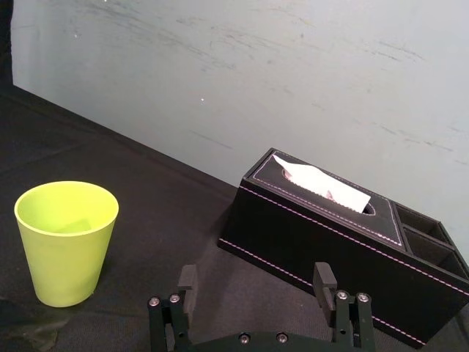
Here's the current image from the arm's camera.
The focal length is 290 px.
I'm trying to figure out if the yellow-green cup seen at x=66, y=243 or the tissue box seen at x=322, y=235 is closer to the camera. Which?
The yellow-green cup, it seems.
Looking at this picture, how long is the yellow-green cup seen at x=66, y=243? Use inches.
Somewhere around 3.7 inches.
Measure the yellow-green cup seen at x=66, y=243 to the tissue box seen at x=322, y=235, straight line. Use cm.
I'd say 22.0 centimetres.
